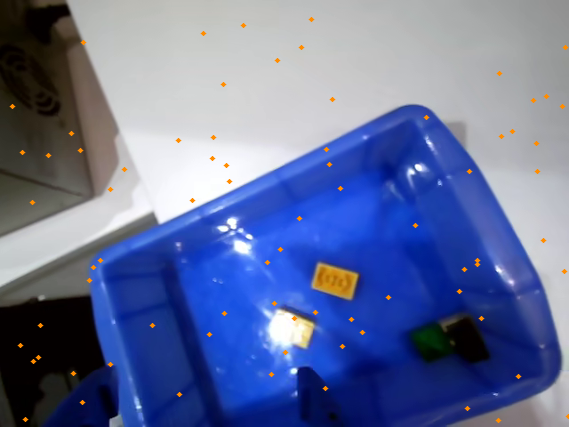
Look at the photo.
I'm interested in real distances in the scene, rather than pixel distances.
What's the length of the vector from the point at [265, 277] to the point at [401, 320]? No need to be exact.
0.09m

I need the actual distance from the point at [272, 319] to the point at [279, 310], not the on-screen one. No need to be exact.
0.01m

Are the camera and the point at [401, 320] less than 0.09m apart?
no

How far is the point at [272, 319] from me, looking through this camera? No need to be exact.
0.22m

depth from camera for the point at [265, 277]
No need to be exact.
0.22m

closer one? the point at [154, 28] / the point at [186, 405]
the point at [186, 405]

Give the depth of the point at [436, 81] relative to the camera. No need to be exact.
0.20m

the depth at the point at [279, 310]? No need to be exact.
0.22m

